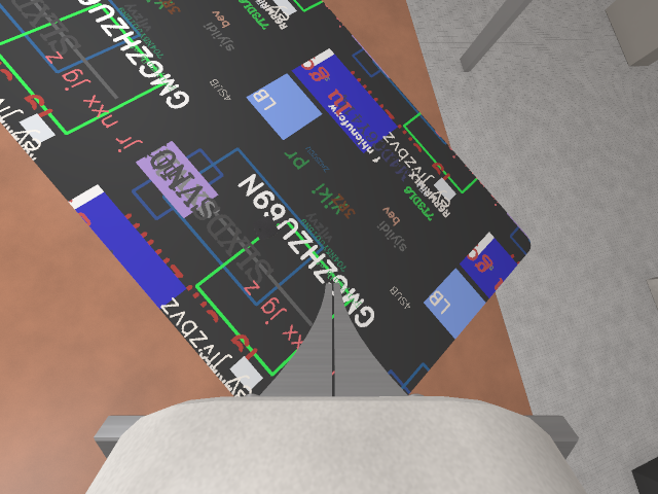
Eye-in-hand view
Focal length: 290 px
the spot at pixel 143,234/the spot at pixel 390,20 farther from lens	the spot at pixel 390,20
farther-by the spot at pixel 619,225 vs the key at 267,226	1117 mm
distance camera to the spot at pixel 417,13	1446 mm
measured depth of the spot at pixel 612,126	1590 mm
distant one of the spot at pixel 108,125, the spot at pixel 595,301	the spot at pixel 595,301
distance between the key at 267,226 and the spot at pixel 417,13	1663 mm
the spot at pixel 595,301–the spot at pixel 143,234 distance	1760 mm
